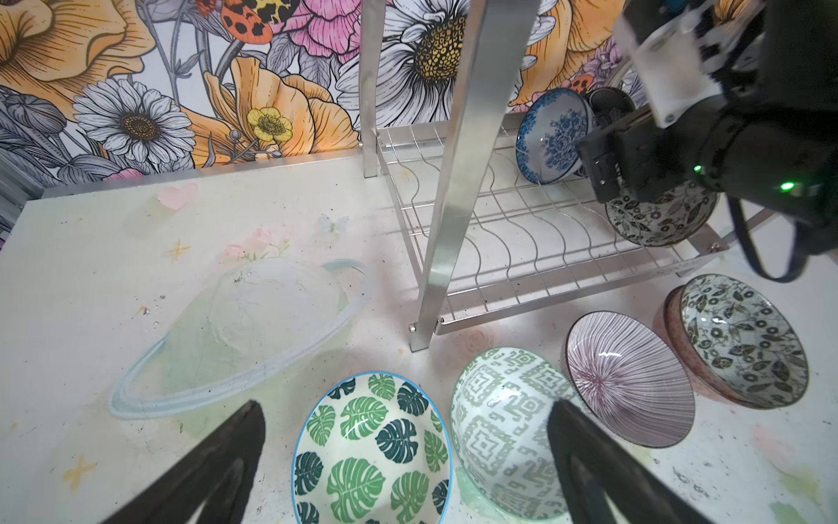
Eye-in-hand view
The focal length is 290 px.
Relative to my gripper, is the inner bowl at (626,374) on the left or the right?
Hmm, right.

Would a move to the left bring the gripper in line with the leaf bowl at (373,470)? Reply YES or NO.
YES

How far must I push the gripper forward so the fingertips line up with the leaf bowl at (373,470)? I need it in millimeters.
The leaf bowl at (373,470) is 93 millimeters ahead.

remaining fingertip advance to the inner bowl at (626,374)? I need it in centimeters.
Approx. 15.9 centimeters.

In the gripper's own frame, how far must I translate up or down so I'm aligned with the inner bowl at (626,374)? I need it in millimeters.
Shift 158 millimeters down.

